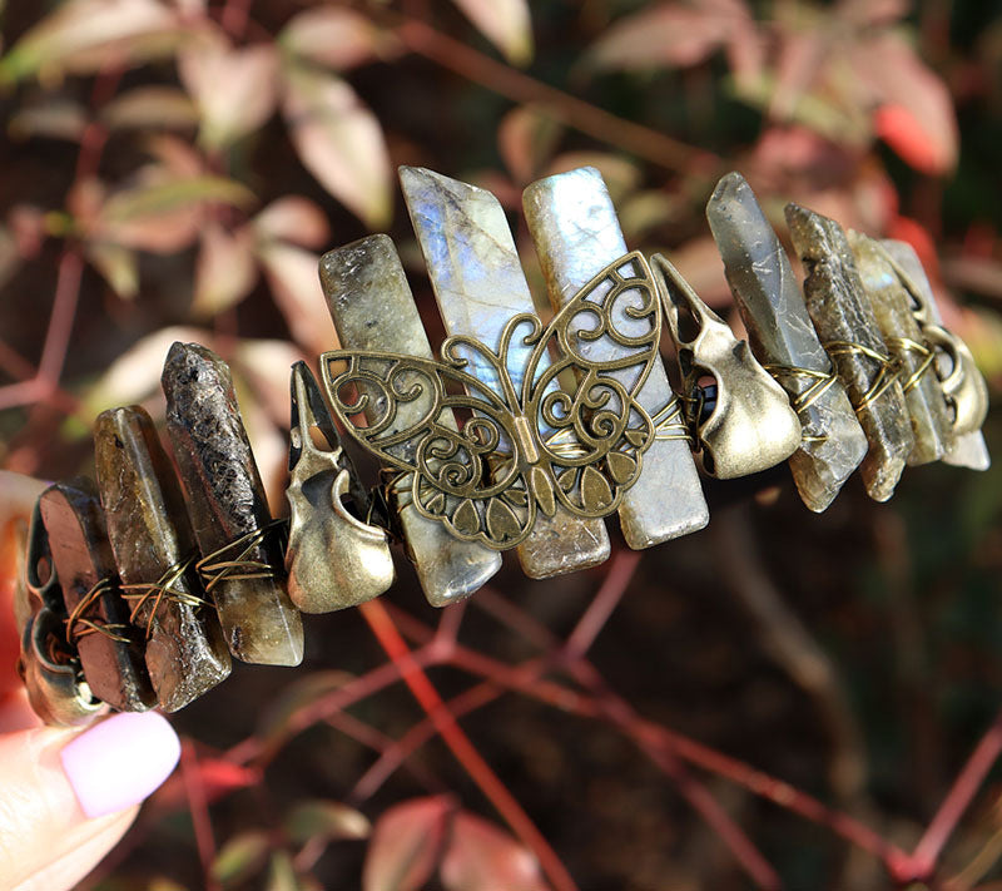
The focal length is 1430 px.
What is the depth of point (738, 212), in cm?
19.1
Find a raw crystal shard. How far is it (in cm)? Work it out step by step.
Location: (482, 317)
Edge pixels: (430, 171), (573, 569)
Apparent size = √((573 - 430)² + (569 - 171)²) = 423 px
Physical size ≈ 5.5 cm
Depth = focal length × physical size / apparent size = 1430 × 5.5 / 423 = 18.6 cm
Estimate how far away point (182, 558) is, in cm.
18.6
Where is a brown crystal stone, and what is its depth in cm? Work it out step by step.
Location: (787, 341)
Edge pixels: (724, 178), (839, 489)
Apparent size = √((839 - 724)² + (489 - 178)²) = 332 px
Physical size ≈ 4.4 cm
Depth = focal length × physical size / apparent size = 1430 × 4.4 / 332 = 19.0 cm
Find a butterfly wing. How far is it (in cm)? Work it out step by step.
Location: (598, 386)
Edge pixels: (578, 511), (620, 258)
Apparent size = √((620 - 578)² + (511 - 258)²) = 256 px
Physical size ≈ 3.4 cm
Depth = focal length × physical size / apparent size = 1430 × 3.4 / 256 = 19.0 cm
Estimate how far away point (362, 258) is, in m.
0.18
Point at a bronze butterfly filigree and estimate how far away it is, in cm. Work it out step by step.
Location: (516, 412)
Edge pixels: (376, 455), (656, 357)
Apparent size = √((656 - 376)² + (455 - 357)²) = 297 px
Physical size ≈ 3.8 cm
Depth = focal length × physical size / apparent size = 1430 × 3.8 / 297 = 18.3 cm
